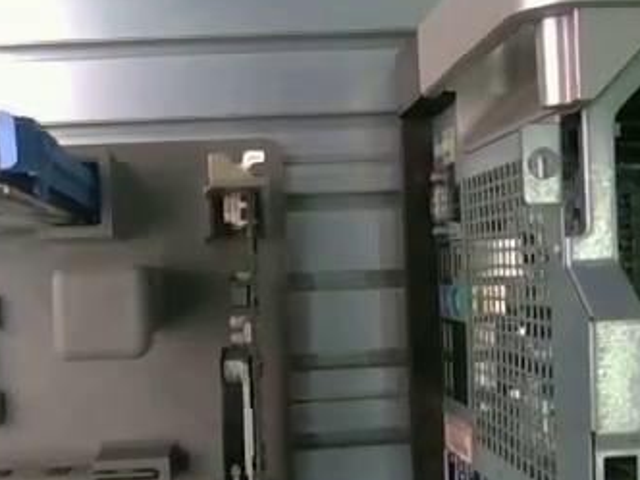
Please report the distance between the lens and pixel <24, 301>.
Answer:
approximately 35.7 cm
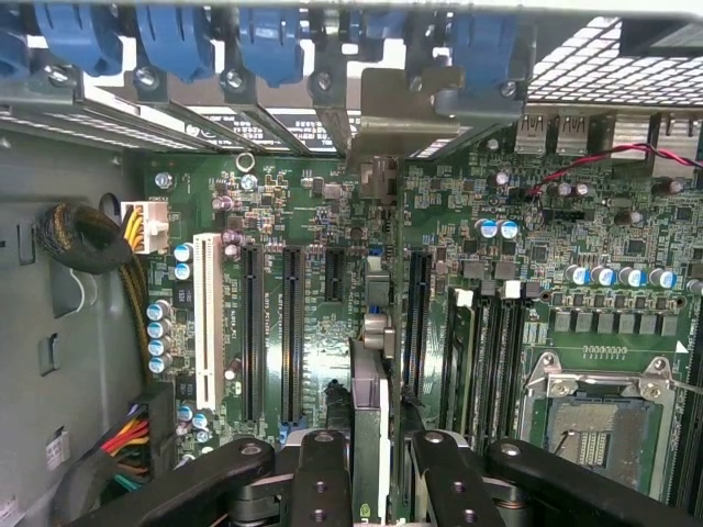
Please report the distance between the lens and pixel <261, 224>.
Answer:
approximately 21.1 cm
